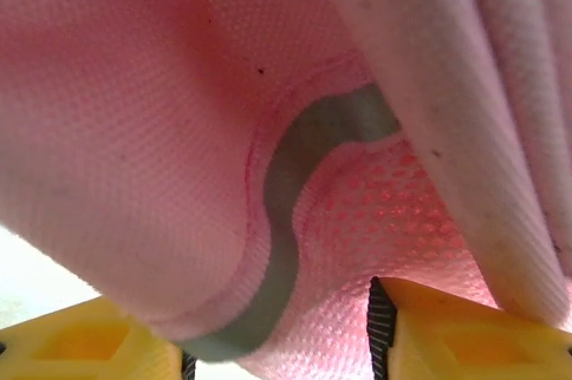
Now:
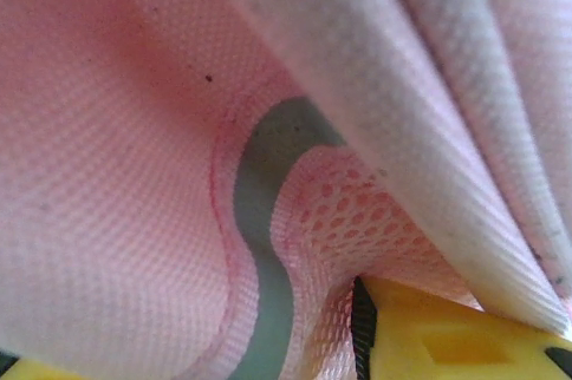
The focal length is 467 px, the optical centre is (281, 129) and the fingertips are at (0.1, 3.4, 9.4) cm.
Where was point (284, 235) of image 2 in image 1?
[305, 216]
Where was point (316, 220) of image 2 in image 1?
[337, 209]
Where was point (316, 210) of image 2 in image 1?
[339, 201]
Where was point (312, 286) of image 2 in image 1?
[321, 269]
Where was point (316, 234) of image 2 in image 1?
[334, 223]
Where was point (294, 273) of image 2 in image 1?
[306, 252]
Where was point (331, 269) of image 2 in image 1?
[343, 258]
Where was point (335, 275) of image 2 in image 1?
[345, 264]
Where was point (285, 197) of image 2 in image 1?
[313, 184]
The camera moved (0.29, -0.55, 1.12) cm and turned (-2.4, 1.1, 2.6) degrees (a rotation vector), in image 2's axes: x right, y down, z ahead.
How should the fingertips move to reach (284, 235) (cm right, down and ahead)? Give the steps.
In image 1: (305, 216)
Lens distortion: small
Corrected for the turn = (305, 216) rotated by (2.4, -1.1, -2.6) degrees = (299, 195)
Disparity in y = 195 - 235 = -40 px
Pixels from centre = 195 - 129 = 66 px
Depth = (focal length · move down - pixels from centre · move ahead) / disparity = (467 · (-0.55) - 66 · 1.12) / (-40) = (-256.85 - 73.92) / (-40) = -330.77 / (-40) = 8.3 cm
Right of the camera = (x - centre x) · depth / focal length = (284 - 281) · 8.3 / 467 = 0.1 cm
Down from the camera = (y - centre y) · depth / focal length = (235 - 129) · 8.3 / 467 = 1.9 cm
Offset = (right, down, depth) - fingertips = (0.1, 1.9, 8.3) - (0.1, 3.4, 9.4) = (0.0, -1.5, -1.1) cm
If I closed now, would that point be between the fingertips? no
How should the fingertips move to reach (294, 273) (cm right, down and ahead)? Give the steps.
In image 1: (306, 252)
Lens distortion: small
Corrected for the turn = (306, 252) rotated by (2.4, -1.1, -2.6) degrees = (302, 230)
Disparity in y = 230 - 273 = -43 px
Pixels from centre = 230 - 129 = 101 px
Depth = (focal length · move down - pixels from centre · move ahead) / disparity = (467 · (-0.55) - 101 · 1.12) / (-43) = (-256.85 - 113.12) / (-43) = -369.97 / (-43) = 8.6 cm
Right of the camera = (x - centre x) · depth / focal length = (294 - 281) · 8.6 / 467 = 0.2 cm
Down from the camera = (y - centre y) · depth / focal length = (273 - 129) · 8.6 / 467 = 2.7 cm
Offset = (right, down, depth) - fingertips = (0.2, 2.7, 8.6) - (0.1, 3.4, 9.4) = (0.1, -0.7, -0.8) cm
If I closed now, would that point be between the fingertips? maybe
